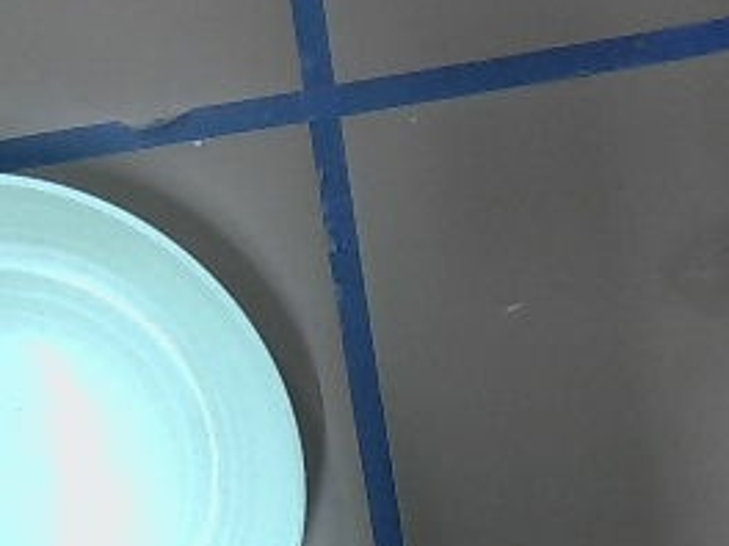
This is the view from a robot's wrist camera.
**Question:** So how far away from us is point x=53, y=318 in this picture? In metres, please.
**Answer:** approx. 0.411 m

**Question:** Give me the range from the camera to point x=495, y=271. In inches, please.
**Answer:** approx. 16.4 in

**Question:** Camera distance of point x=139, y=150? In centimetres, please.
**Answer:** approx. 41.2 cm

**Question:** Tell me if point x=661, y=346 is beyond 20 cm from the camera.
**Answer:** yes

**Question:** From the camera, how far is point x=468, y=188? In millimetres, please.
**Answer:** approx. 414 mm

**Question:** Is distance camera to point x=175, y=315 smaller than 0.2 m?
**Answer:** no

